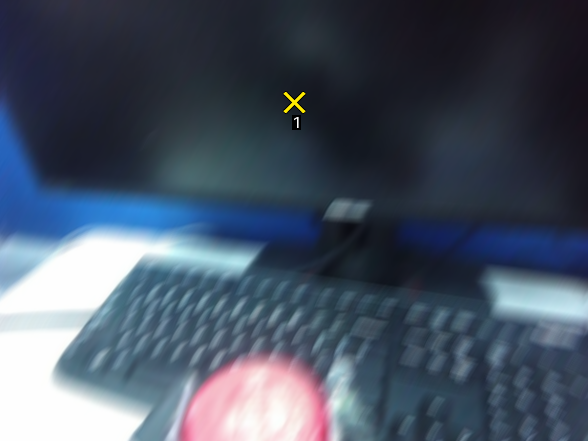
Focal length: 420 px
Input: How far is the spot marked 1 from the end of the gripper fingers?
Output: My estimate: 0.23m.
